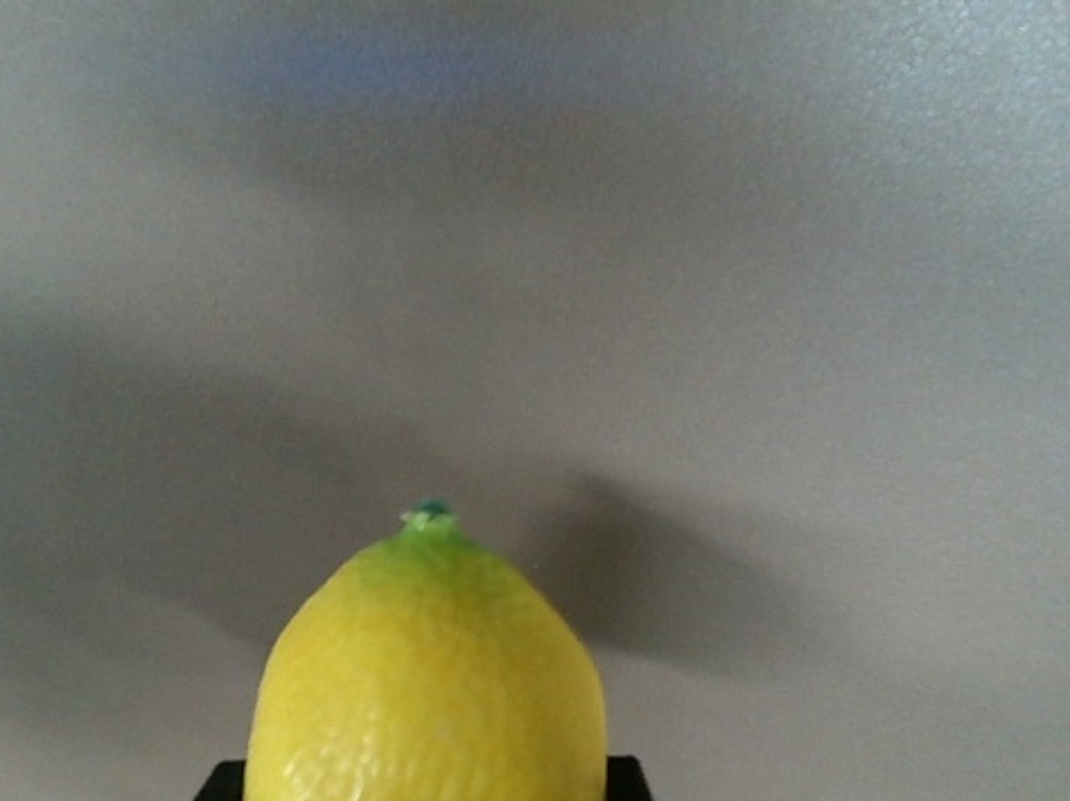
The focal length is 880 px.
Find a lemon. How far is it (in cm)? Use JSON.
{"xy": [427, 757], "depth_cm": 11.2}
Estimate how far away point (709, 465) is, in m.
0.17
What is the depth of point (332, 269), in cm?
16.6
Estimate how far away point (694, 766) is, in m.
0.20
